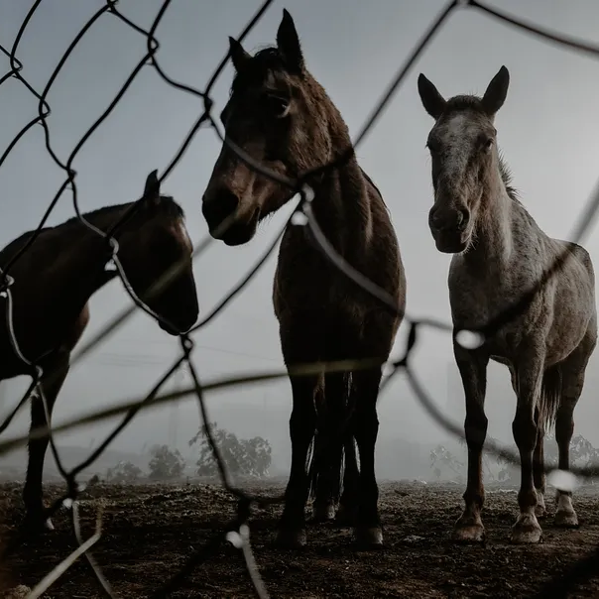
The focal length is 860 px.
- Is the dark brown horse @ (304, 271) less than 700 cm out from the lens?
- yes
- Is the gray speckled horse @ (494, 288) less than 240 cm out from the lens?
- no
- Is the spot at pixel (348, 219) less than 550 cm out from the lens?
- yes
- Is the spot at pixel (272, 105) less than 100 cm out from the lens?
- no
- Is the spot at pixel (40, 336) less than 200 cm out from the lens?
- no
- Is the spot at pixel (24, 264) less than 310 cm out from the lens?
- no
